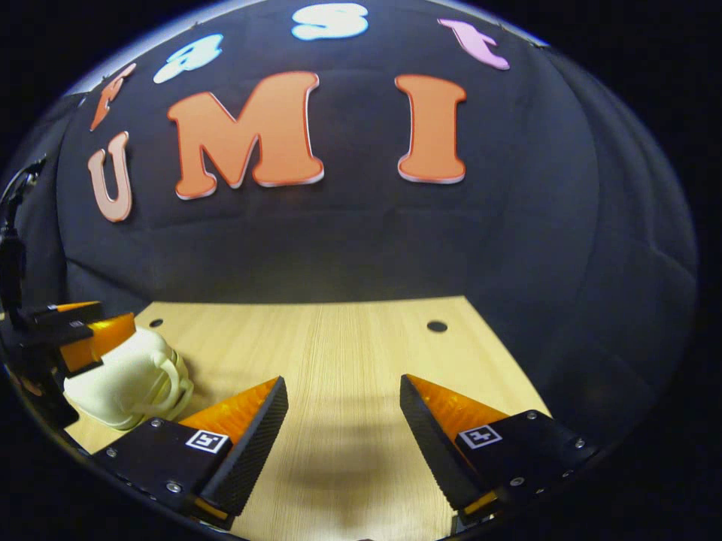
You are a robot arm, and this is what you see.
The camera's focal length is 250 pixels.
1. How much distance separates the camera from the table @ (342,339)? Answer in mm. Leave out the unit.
529
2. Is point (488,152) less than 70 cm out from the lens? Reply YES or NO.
YES
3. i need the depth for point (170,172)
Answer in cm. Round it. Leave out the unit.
40
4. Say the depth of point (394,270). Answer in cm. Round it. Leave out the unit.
61
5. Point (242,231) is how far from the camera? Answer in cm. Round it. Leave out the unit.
52
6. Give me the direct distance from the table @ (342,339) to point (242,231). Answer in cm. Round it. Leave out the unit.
37
